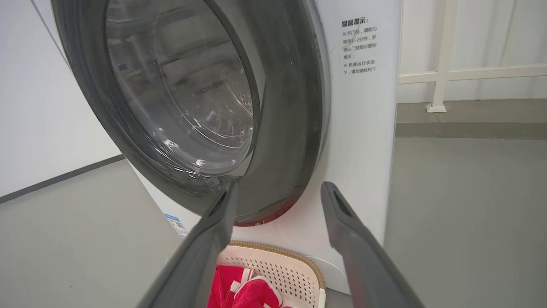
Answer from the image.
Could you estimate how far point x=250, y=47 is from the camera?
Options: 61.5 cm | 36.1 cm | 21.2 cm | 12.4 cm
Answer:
21.2 cm
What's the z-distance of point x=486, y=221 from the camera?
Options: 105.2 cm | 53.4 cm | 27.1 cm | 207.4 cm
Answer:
53.4 cm
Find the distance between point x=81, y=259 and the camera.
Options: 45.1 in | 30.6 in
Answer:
30.6 in
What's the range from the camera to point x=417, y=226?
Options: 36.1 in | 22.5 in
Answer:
22.5 in
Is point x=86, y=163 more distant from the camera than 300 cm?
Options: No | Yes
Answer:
No
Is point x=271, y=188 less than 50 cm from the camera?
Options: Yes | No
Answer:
Yes
